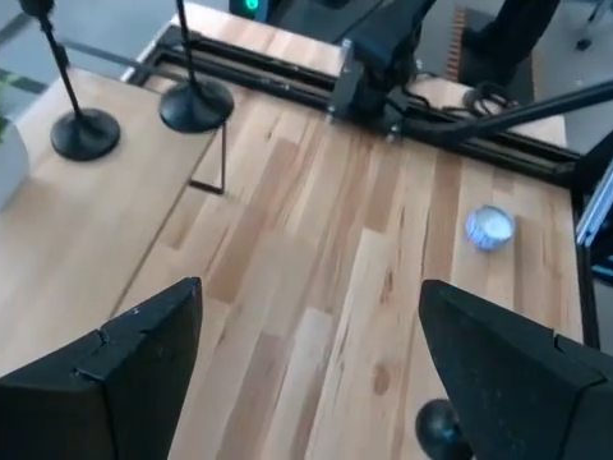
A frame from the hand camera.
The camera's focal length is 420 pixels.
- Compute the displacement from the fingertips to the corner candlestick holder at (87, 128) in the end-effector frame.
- 20.4 centimetres left, 1.3 centimetres up, 33.5 centimetres forward
